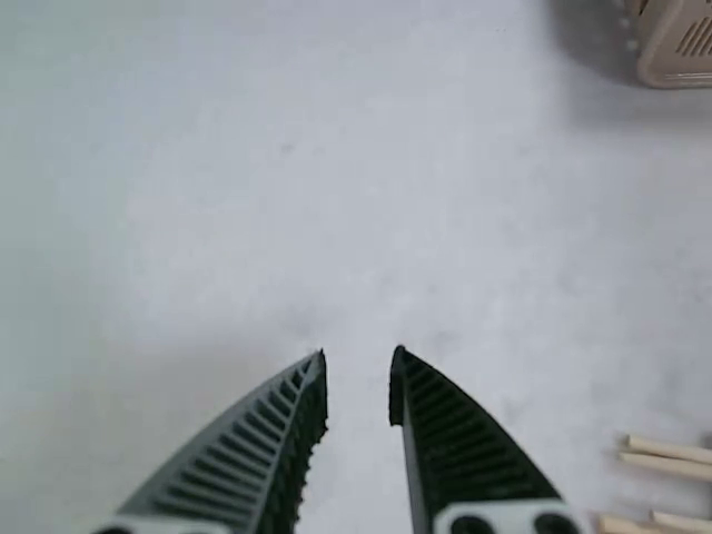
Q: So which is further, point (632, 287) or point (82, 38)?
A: That would be point (82, 38).
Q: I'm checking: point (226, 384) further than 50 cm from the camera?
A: No.
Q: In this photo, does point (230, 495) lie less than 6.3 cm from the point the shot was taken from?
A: No.
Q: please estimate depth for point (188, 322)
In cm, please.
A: Point (188, 322) sits about 20.8 cm away.
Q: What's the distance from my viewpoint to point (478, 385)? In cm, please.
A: 19.0 cm, roughly.
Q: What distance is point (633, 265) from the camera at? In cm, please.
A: The depth is 20.6 cm.
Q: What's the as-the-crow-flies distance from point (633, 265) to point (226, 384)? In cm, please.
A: It comes to 17.1 cm.
